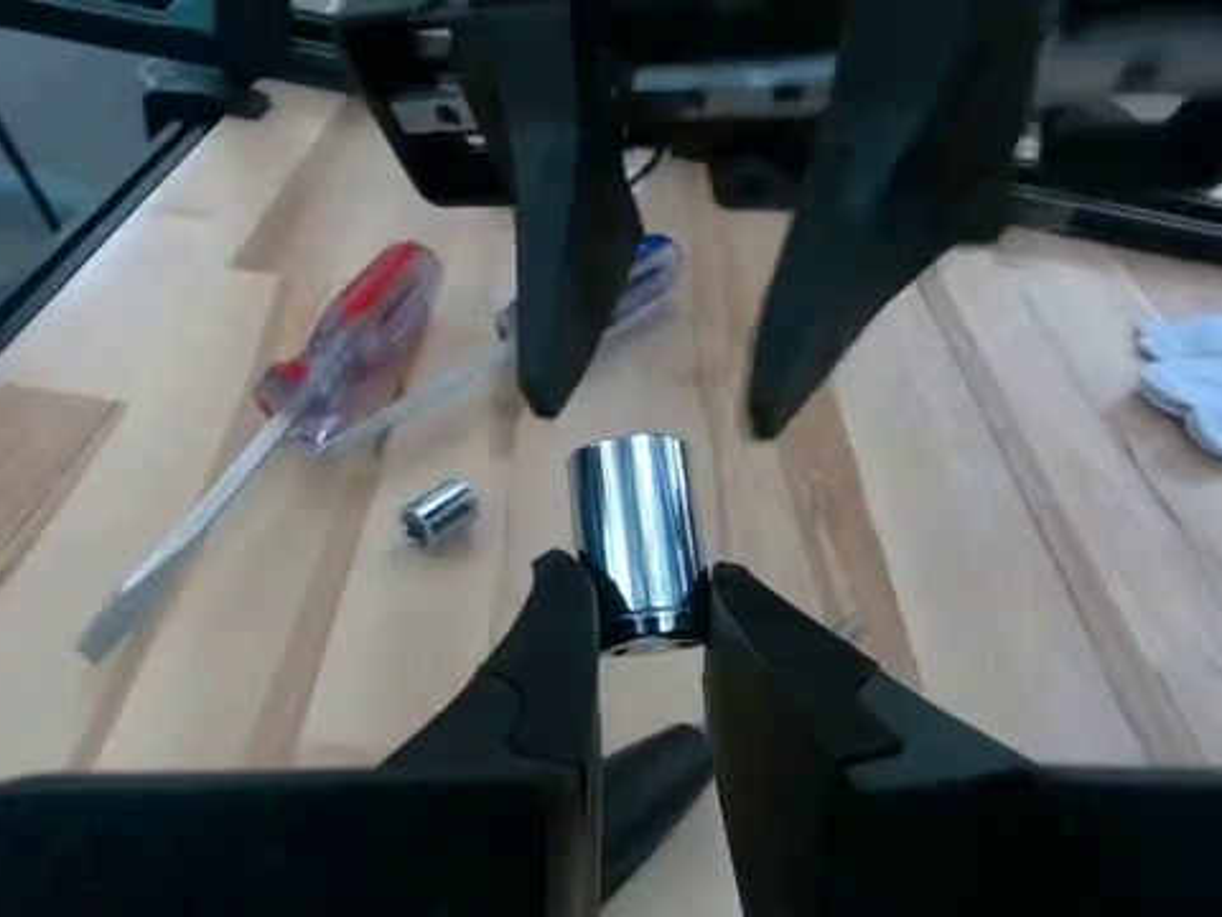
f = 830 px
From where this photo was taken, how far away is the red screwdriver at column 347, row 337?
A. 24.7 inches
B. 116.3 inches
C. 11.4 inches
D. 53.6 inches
C
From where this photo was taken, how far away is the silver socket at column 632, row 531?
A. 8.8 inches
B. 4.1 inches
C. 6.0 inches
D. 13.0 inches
B
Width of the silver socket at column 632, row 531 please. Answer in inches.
0.6 inches.
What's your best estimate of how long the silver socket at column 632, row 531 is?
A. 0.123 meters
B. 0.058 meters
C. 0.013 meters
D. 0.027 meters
D
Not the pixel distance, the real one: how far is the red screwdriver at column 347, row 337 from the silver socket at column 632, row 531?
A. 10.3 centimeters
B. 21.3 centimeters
B
